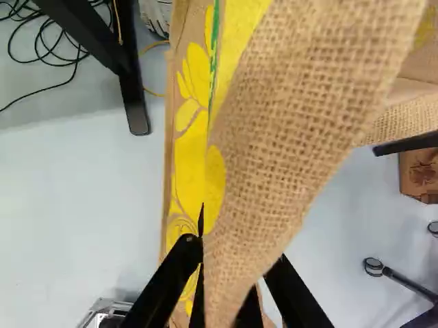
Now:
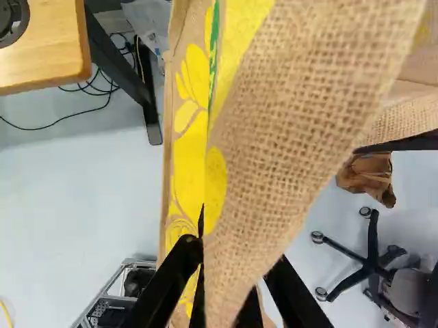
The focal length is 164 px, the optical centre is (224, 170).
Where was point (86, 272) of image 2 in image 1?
[53, 309]
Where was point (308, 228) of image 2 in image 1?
[358, 253]
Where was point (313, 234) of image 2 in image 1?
[366, 262]
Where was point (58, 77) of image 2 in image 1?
out of view
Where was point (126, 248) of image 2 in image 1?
[103, 280]
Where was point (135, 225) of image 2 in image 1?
[113, 248]
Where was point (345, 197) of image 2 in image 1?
[411, 209]
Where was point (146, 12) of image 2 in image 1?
out of view
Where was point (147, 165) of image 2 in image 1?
[129, 163]
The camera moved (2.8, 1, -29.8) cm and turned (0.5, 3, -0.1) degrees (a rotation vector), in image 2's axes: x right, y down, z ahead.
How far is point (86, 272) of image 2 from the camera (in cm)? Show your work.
In image 1: (53, 309)
Lens distortion: too large to triangulate
Depth ≈ 88.5 cm
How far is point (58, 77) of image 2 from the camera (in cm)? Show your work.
In image 1: out of view, so can't triangulate
Depth ≈ 21.9 cm
